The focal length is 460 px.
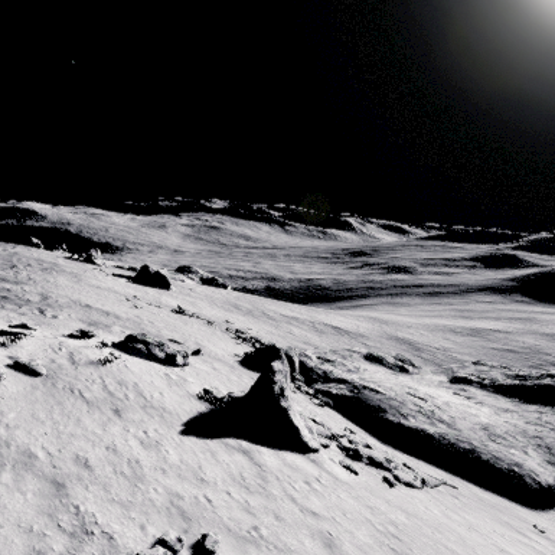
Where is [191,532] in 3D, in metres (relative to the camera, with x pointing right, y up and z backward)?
(-1.95, -5.68, -10.04)

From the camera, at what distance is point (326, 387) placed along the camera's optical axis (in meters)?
30.9

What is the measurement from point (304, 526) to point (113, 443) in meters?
5.50

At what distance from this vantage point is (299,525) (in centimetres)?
1187

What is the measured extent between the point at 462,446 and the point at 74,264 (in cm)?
5171

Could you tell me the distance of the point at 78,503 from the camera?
371 inches

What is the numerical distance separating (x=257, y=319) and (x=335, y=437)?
36.4 m

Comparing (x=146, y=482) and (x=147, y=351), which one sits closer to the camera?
(x=146, y=482)

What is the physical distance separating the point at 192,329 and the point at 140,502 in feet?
91.6

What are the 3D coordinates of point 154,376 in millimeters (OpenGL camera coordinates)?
(-4957, -4035, -18028)

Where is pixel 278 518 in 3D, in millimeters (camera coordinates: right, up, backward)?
(-16, -6214, -11844)

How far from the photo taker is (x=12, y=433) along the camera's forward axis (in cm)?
1081

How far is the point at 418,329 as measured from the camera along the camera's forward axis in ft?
253

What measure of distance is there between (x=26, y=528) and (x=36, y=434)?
327cm

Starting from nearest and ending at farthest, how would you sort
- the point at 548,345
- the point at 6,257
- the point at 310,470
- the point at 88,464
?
the point at 88,464, the point at 310,470, the point at 6,257, the point at 548,345

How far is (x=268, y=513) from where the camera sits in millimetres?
11852

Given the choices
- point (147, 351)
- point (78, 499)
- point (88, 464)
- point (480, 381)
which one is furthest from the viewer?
point (480, 381)

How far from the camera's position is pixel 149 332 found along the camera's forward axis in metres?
30.2

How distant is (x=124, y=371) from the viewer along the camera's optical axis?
1728 cm

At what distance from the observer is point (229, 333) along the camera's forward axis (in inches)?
1709

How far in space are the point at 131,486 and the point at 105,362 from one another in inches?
300

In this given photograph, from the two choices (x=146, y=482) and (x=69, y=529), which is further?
(x=146, y=482)

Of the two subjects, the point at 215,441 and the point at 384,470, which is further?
the point at 384,470
